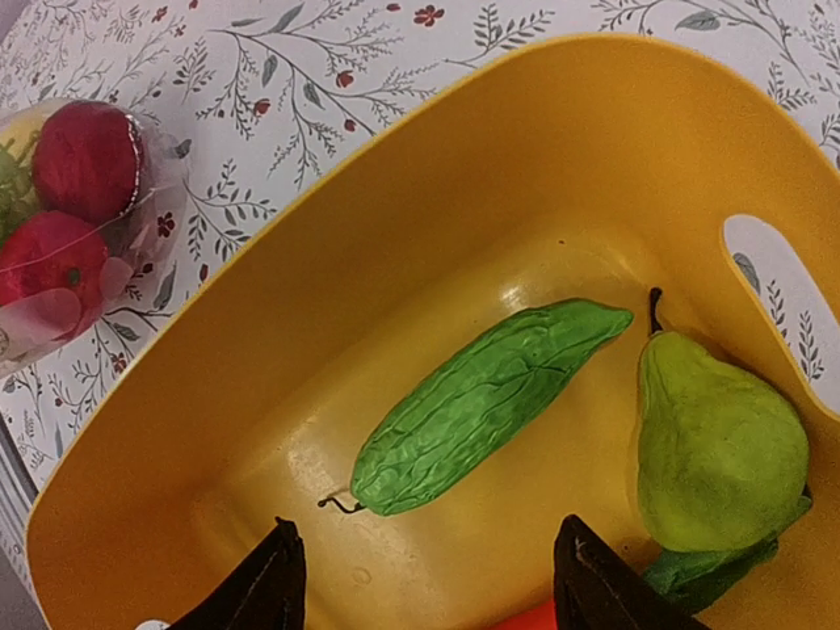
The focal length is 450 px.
width of the cucumber at [479, 400]	0.039 meters
the cucumber at [479, 400]–the green pear at [715, 448] distance	0.084 meters
more remote of the green pear at [715, 448] and the cucumber at [479, 400]	the cucumber
